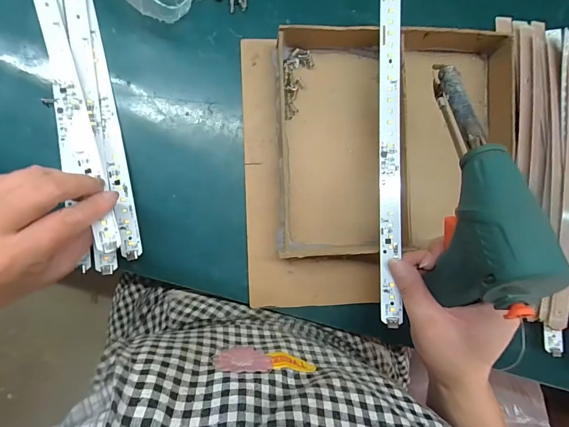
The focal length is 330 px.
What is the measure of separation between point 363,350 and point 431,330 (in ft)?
0.470

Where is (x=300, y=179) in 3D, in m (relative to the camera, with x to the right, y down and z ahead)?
(0.016, -0.033, 0.322)

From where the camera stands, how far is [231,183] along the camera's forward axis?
0.315 meters

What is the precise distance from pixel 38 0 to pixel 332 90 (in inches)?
10.83

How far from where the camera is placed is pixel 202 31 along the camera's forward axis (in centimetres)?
31.8

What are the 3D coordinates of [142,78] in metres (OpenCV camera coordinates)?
(-0.134, -0.127, 0.310)

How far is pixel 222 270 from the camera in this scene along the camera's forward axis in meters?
0.317

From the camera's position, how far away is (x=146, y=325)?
349 mm

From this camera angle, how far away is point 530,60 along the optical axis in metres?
0.342

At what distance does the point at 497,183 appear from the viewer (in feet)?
0.633

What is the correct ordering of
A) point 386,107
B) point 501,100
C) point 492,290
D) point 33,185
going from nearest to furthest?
point 492,290
point 33,185
point 386,107
point 501,100

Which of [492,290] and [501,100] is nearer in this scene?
[492,290]

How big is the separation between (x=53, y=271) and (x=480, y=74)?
427 millimetres

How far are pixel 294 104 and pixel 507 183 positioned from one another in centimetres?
19.6

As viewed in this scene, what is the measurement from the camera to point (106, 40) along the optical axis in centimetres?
30.5

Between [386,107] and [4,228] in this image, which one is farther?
[386,107]

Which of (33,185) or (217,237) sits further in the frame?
(217,237)

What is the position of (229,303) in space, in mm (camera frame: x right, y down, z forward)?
(-57, 94, 341)

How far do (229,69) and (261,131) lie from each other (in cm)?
6.8

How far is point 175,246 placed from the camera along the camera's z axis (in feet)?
1.028

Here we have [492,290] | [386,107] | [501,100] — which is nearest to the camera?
[492,290]

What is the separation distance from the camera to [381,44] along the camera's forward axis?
11.68 inches

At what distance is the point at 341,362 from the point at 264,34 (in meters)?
0.306
